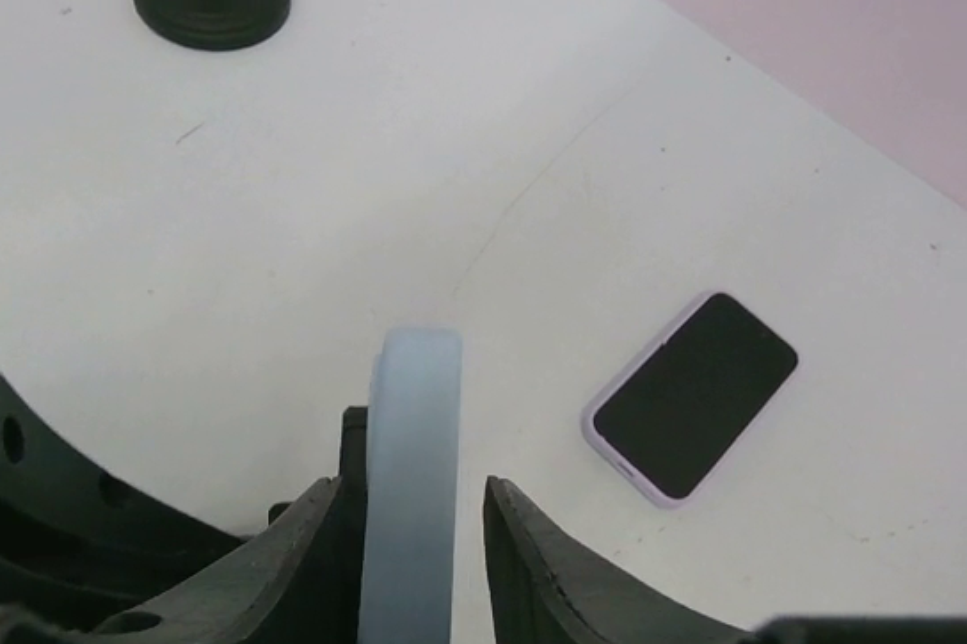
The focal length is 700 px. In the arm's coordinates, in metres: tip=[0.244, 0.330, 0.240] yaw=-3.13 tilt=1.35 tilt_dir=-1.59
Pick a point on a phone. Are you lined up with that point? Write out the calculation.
Phone: pixel (681, 402)
Spot straight below the gripper: (413, 494)
Offset right in the picture ≈ 0.183 m
Offset up in the picture ≈ 0.139 m
Picture right, in the arm's axes = (cos(yaw), sin(yaw)) = (cos(-3.13), sin(-3.13)) = (-1.000, -0.012)
Picture up, in the arm's axes = (-sin(yaw), cos(yaw)) = (0.012, -1.000)
Move = offset right * picture right + offset up * picture up = 0.183 * (-1.000, -0.012) + 0.139 * (0.012, -1.000) = (-0.181, -0.141) m
New position = tip + move = (0.244, 0.330) + (-0.181, -0.141) = (0.063, 0.189) m
Length of the move = sqrt((-0.181)^2 + (-0.141)^2) = 0.229 m
Lined up (within 0.02 m)? 0.229 >= 0.02, so no
